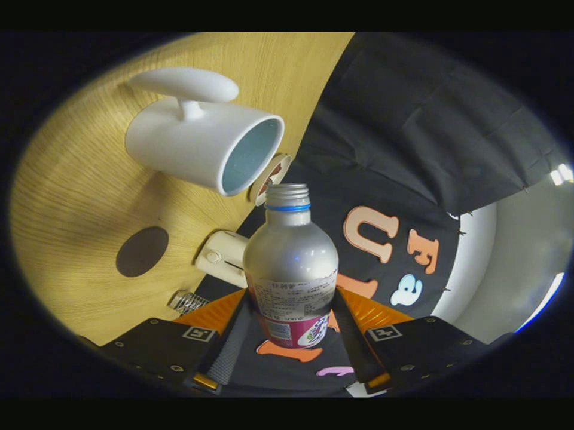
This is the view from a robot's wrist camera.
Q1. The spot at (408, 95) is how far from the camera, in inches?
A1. 19.6 inches

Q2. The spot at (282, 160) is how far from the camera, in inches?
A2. 22.7 inches

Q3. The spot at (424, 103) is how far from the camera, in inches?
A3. 19.3 inches

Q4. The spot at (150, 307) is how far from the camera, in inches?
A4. 11.7 inches

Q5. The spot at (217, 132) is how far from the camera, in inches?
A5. 3.9 inches

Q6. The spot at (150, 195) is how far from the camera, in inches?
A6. 7.4 inches

